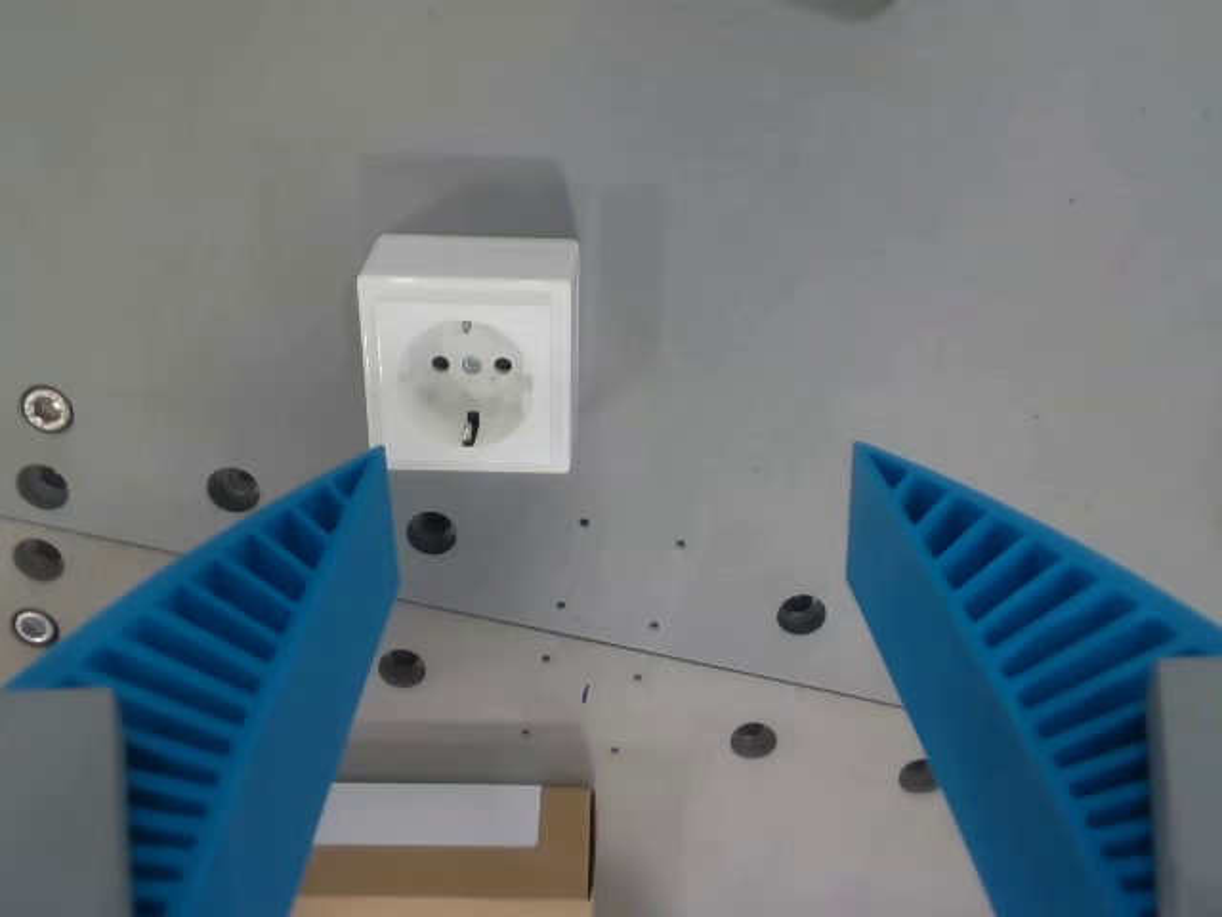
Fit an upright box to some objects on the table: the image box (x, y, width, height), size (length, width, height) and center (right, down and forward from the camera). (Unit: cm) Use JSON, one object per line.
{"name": "white power socket", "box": [357, 235, 222, 237], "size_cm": [6.1, 6.1, 4.7], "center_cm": [-4.1, -3.5, 35.8]}

